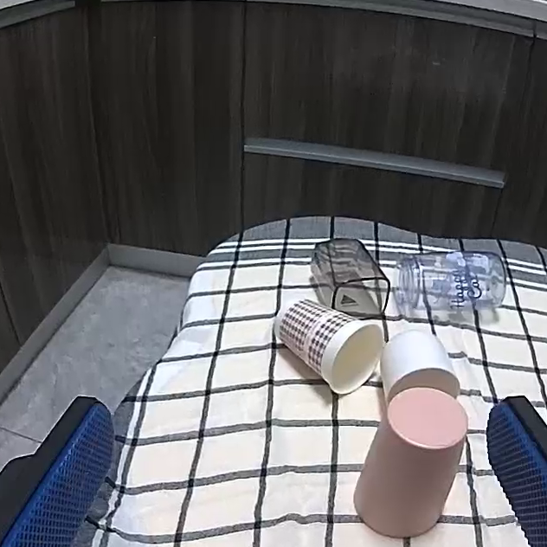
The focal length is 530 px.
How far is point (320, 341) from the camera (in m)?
0.481
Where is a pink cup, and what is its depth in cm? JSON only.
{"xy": [419, 439], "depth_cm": 32.6}
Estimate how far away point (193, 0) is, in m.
1.013
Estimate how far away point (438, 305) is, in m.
0.589
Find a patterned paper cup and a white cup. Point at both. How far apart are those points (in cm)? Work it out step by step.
Patterned paper cup: pixel (337, 345), depth ≈ 46.7 cm
White cup: pixel (415, 357), depth ≈ 45.8 cm
Offset in the image plane ≈ 6.9 cm
Depth offset = 46.7 − 45.8 = 0.9 cm
Straight-line distance = √(offset in the image plane² + depth offset²) = √(6.9² + 0.9²) = 7.0 cm
